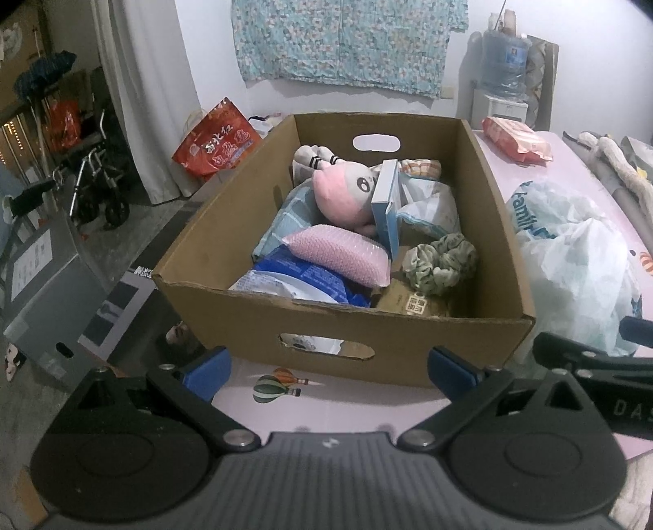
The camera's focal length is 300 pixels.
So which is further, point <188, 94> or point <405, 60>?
point <405, 60>
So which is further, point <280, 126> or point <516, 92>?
point <516, 92>
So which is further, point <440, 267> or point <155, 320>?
point <155, 320>
